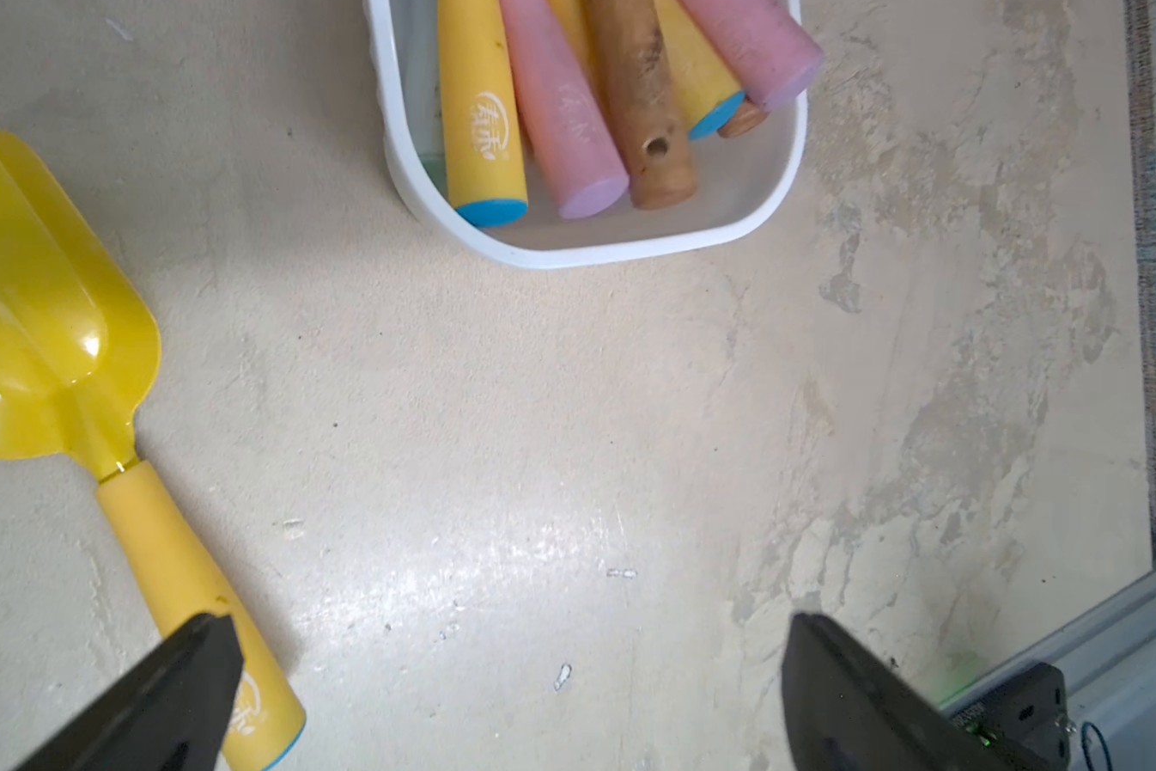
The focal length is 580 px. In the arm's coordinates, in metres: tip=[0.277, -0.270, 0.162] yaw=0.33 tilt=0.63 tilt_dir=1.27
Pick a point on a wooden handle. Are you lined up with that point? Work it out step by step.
Wooden handle: pixel (636, 66)
Where the gripper would land if lowered straight down: (368, 463)
Offset right in the image: about 0.071 m
Offset up in the image: about 0.127 m
Image right, in the arm's axes = (cos(yaw), sin(yaw)) = (cos(0.33), sin(0.33)) = (0.946, 0.324)
Image up, in the arm's axes = (-sin(yaw), cos(yaw)) = (-0.324, 0.946)
Move = offset right * image right + offset up * image up = 0.071 * (0.946, 0.324) + 0.127 * (-0.324, 0.946) = (0.026, 0.143) m
Target = tip + move = (0.277, -0.270) + (0.026, 0.143) = (0.303, -0.127) m
Distance to move = sqrt(0.026^2 + 0.143^2) = 0.145 m
Lined up (within 0.02 m)? 0.145 >= 0.02, so no
